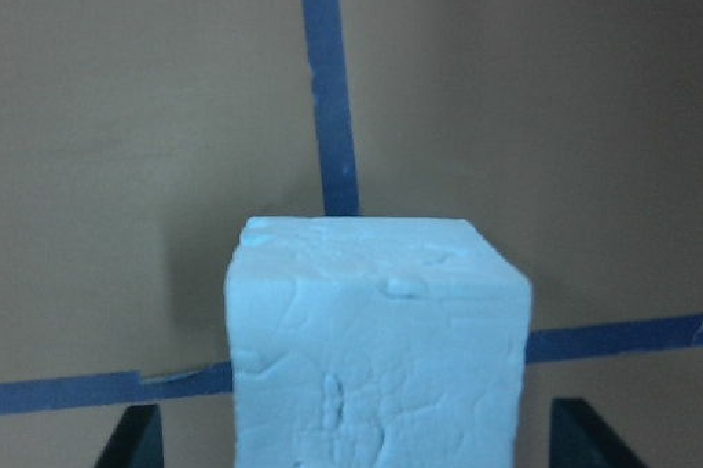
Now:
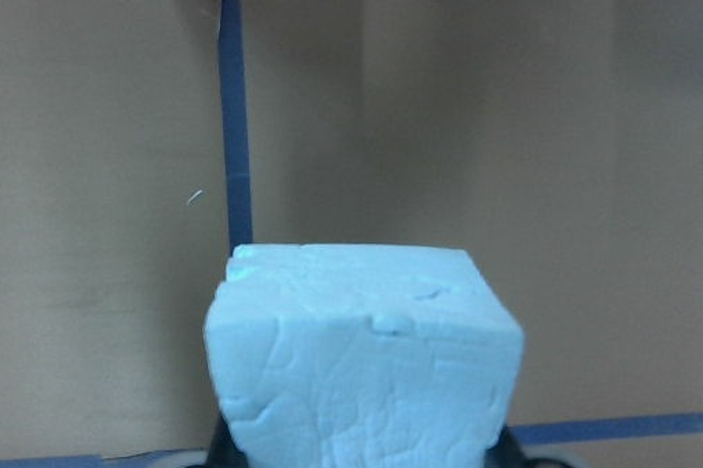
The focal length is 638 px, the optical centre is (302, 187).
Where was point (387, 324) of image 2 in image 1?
moved
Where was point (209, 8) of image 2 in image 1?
out of view
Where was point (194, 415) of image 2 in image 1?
hidden
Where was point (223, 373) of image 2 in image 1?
moved
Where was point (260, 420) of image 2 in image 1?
moved
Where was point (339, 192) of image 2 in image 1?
out of view
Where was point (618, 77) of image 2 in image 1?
out of view
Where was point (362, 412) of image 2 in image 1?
moved
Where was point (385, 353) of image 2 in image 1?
moved
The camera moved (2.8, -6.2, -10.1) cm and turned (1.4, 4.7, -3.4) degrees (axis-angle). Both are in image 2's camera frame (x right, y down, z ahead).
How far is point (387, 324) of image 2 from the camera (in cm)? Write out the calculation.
In image 1: it moved, so can't triangulate
Depth by eye: about 12.3 cm
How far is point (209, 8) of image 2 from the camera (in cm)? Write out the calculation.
In image 1: out of view, so can't triangulate
Depth by eye: about 25.5 cm
